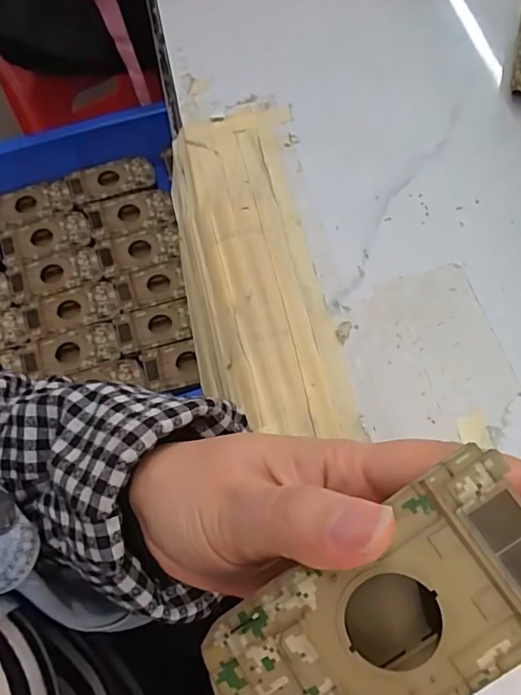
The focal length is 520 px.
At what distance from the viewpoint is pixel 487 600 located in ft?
0.392

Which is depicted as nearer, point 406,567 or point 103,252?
point 406,567

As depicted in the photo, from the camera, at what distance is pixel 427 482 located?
12.7 cm

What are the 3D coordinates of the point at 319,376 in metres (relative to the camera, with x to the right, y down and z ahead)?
(0.033, 0.016, 0.283)

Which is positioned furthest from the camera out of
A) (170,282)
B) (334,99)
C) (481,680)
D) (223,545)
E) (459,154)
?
(170,282)

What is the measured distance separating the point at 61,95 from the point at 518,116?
88.7cm

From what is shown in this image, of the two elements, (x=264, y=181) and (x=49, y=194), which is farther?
(x=49, y=194)

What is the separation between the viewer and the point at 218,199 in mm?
345

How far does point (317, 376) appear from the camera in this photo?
0.927 ft

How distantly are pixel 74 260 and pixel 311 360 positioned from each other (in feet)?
1.369

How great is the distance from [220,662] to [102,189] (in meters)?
0.609

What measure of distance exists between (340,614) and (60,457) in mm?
127

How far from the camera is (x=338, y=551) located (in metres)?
0.118

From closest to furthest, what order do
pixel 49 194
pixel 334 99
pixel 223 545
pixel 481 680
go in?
1. pixel 481 680
2. pixel 223 545
3. pixel 334 99
4. pixel 49 194

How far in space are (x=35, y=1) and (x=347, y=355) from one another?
2.127 feet

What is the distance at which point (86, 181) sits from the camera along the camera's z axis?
661 millimetres

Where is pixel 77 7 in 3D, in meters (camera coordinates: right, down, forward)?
(-0.207, -0.389, 0.674)

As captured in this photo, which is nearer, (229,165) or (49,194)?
(229,165)

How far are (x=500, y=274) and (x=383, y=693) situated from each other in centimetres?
25.6

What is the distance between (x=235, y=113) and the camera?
1.275 ft

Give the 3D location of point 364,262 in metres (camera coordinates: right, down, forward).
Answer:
(0.064, -0.050, 0.318)

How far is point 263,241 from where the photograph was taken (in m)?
0.326

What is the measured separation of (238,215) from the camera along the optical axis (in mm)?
335
